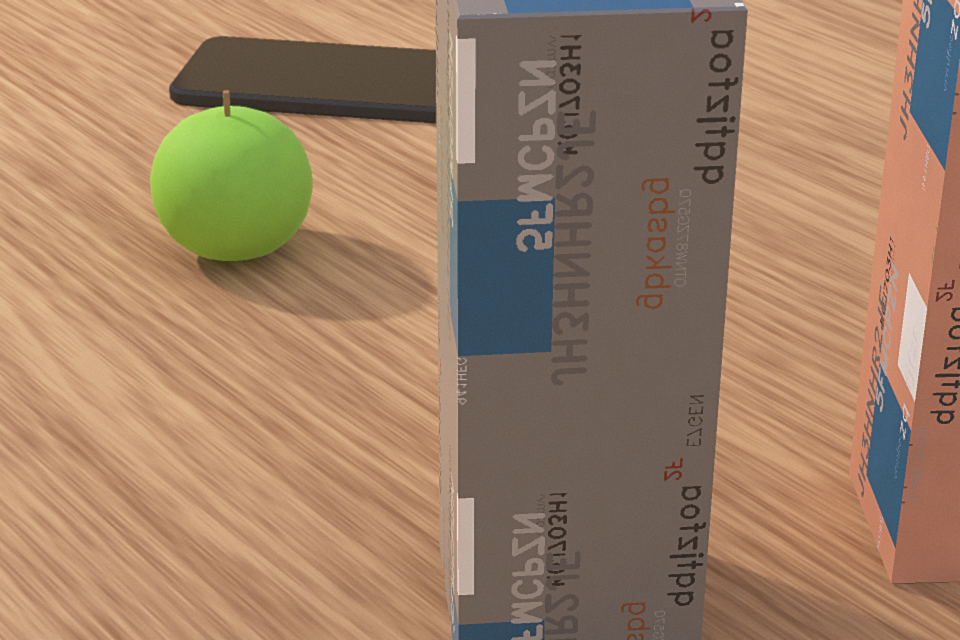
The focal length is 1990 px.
(1) Would pixel (241, 302) be more than 2m from the camera in this shot?
(A) No (B) Yes
Solution: A
(2) What depth would a depth sensor at the camera report for the phone at pixel (311, 78)?
(A) 0.64m (B) 1.40m (C) 0.95m
Solution: C
(3) What distance is pixel (431, 153) from the camera at?
(A) 0.90m (B) 1.55m
Solution: A
(4) How far would I have to move to get from the phone at pixel (311, 78) to pixel (625, 614) in a straight line?
(A) 0.32m (B) 0.63m (C) 0.45m (D) 0.88m
Solution: C
(5) Tell me the distance from the camera to pixel (401, 560).
(A) 0.41m (B) 0.27m (C) 0.63m
Solution: C
